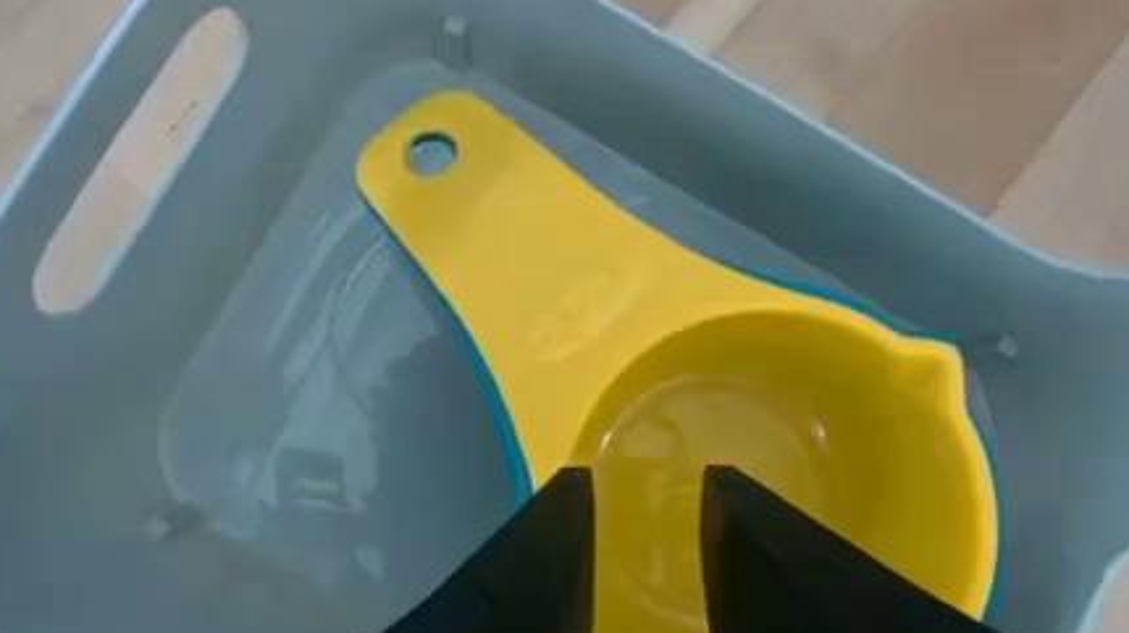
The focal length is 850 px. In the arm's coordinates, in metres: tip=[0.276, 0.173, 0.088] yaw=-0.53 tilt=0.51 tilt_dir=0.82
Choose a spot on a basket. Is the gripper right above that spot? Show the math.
Basket: at (35, 437)
Going straight down, the gripper lands at: (560, 489)
Error right in the image ≈ -0.097 m
Error up in the image ≈ 0.010 m
Image right, in the arm's axes = (cos(yaw), sin(yaw)) = (cos(-0.53), sin(-0.53)) = (0.863, -0.506)
Image up, in the arm's axes = (-sin(yaw), cos(yaw)) = (0.506, 0.863)
Move = error right · image right + error up · image up = -0.097 · (0.863, -0.506) + 0.010 · (0.506, 0.863) = (-0.079, 0.058) m
New position = tip + move = (0.276, 0.173) + (-0.079, 0.058) = (0.197, 0.231) m
Length of the move = √((-0.079)² + 0.058²) = 0.098 m
Lined up (within 0.02 m)? 0.098 ≥ 0.02, so no
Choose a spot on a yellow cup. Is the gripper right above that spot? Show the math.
Yellow cup: at (852, 442)
Going straight down, the gripper lands at: (560, 489)
Error right in the image ≈ 0.054 m
Error up in the image ≈ 0.009 m
Image right, in the arm's axes = (cos(yaw), sin(yaw)) = (cos(-0.53), sin(-0.53)) = (0.863, -0.506)
Image up, in the arm's axes = (-sin(yaw), cos(yaw)) = (0.506, 0.863)
Move = error right · image right + error up · image up = 0.054 · (0.863, -0.506) + 0.009 · (0.506, 0.863) = (0.051, -0.020) m
New position = tip + move = (0.276, 0.173) + (0.051, -0.020) = (0.327, 0.153) m
Length of the move = √(0.051² + (-0.020)²) = 0.055 m
Lined up (within 0.02 m)? 0.055 ≥ 0.02, so no
